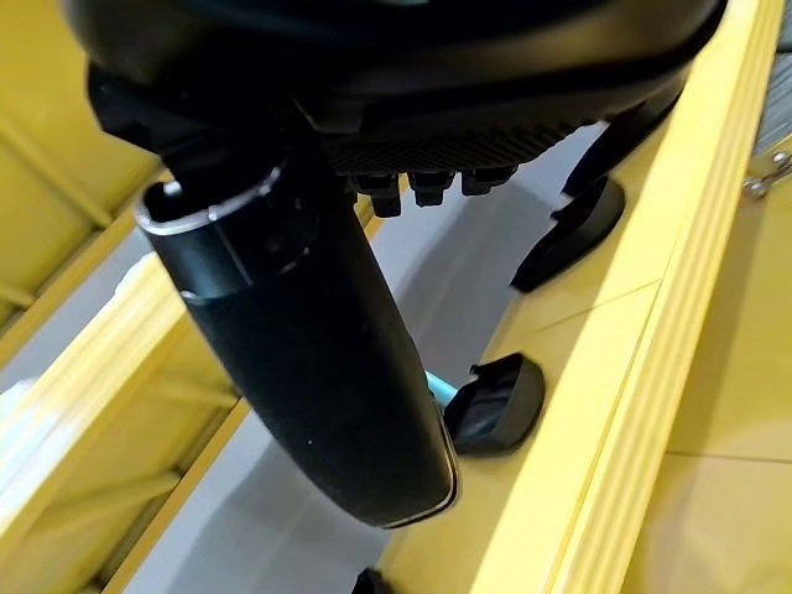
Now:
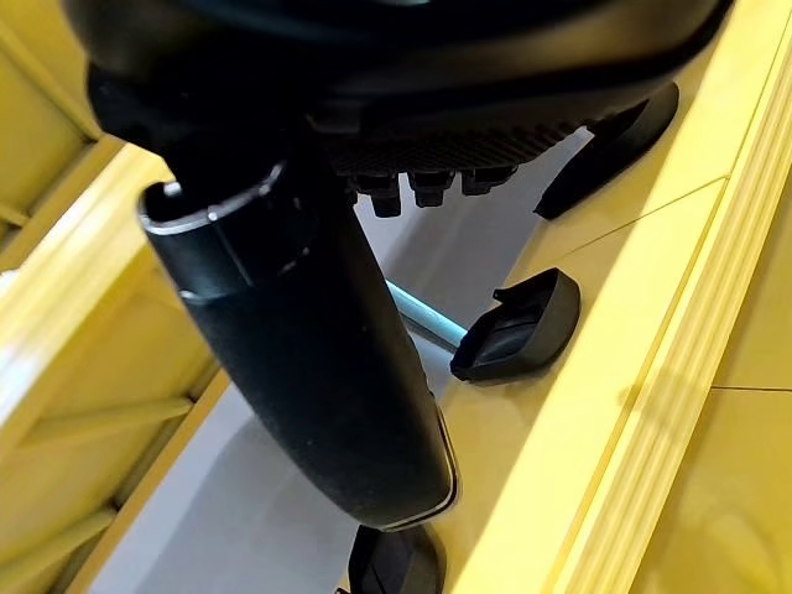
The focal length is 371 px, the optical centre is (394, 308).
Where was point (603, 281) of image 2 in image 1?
[564, 364]
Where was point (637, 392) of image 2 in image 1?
[587, 484]
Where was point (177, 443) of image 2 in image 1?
[163, 521]
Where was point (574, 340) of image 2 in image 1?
[540, 422]
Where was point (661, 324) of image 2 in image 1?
[606, 417]
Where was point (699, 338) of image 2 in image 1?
[640, 431]
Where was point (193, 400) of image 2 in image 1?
[182, 473]
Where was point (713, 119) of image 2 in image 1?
[652, 220]
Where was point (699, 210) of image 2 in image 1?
[638, 309]
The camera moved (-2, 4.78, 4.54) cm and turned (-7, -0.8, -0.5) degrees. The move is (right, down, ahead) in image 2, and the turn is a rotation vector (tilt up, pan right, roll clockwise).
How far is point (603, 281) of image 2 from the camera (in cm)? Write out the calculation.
Match in image 1: (564, 364)
Lens distortion: small
With the camera's turn undone = (564, 364) rotated by (7, 0.8, 0.5) degrees = (568, 320)
Disparity in y = 320 − 281 = 39 px
Pixels from centre = 320 − 308 = 12 px
Depth = (focal length × move down − pixels from centre × move ahead) / disparity = (371 × 4.78 − 12 × 4.54) / 39 = (1773.38 − 54.48) / 39 = 1718.9 / 39 = 44.1 cm
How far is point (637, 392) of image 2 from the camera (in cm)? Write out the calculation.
Match in image 1: (587, 484)
Lens distortion: small
With the camera's turn undone = (587, 484) rotated by (7, 0.8, 0.5) degrees = (583, 434)
Disparity in x = 583 − 637 = -54 px
Pixels from centre = 583 − 394 = 189 px
Depth = (focal length × move right − pixels from centre × move ahead) / disparity = (371 × (-2) − 189 × 4.54) / (-54) = (-742 − 858.06) / (-54) = -1600.06 / (-54) = 29.6 cm
